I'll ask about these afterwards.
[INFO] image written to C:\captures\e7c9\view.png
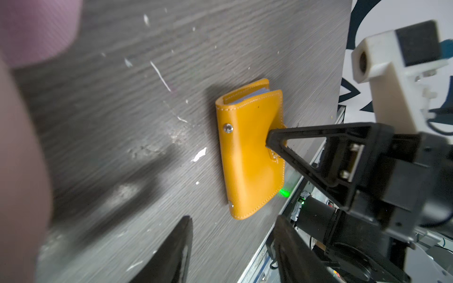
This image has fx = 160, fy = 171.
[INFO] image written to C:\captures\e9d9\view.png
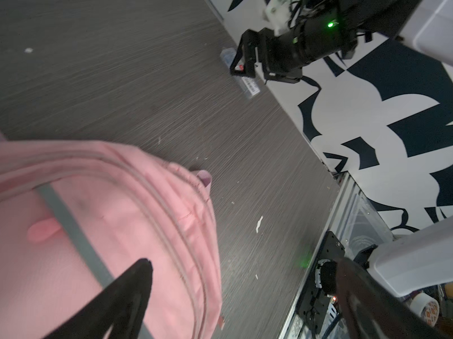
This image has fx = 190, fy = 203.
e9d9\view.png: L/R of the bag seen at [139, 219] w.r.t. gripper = Left.
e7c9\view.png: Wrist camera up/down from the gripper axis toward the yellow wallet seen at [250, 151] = Up.
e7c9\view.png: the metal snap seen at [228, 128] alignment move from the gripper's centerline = 0.1 centimeters to the left and 4.2 centimeters up.
